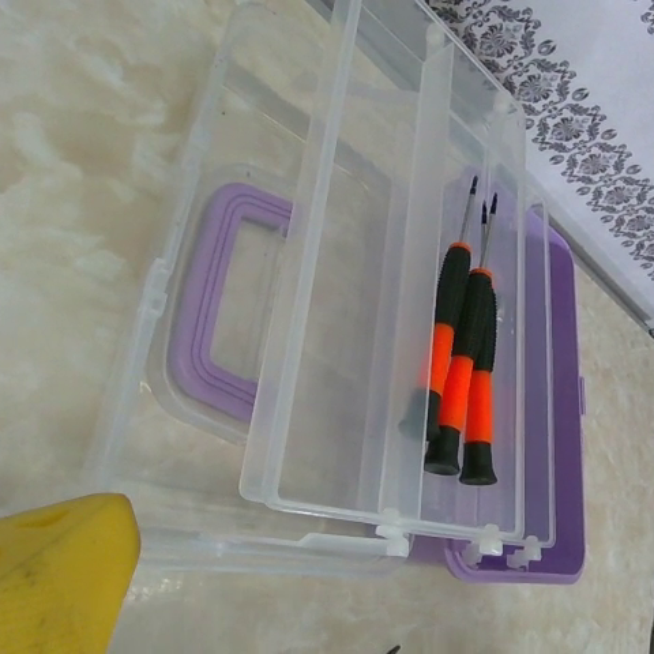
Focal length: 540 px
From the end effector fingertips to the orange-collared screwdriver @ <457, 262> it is 166 millimeters.
